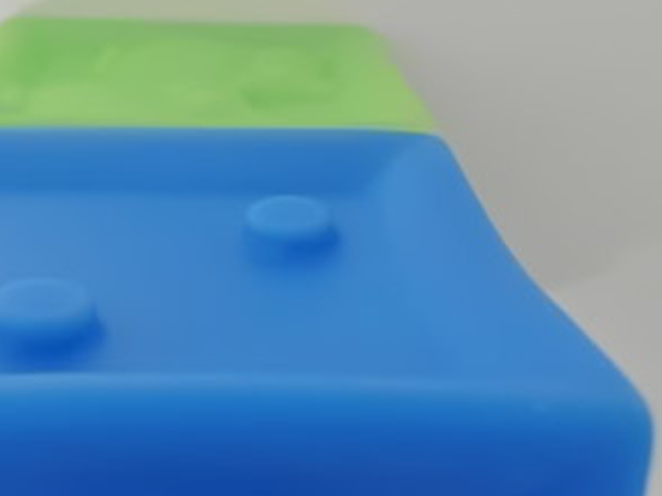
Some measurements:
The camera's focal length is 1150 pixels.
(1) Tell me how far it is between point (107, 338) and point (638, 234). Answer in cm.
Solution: Somewhere around 11.5 cm.
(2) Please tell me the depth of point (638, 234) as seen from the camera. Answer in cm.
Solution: The camera is 17.7 cm from point (638, 234).
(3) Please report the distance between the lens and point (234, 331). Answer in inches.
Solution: I'd say 3.2 in.
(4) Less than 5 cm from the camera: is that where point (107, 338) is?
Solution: No
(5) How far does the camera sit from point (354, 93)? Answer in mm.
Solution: About 137 mm.
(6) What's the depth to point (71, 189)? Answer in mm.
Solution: 103 mm from the camera.
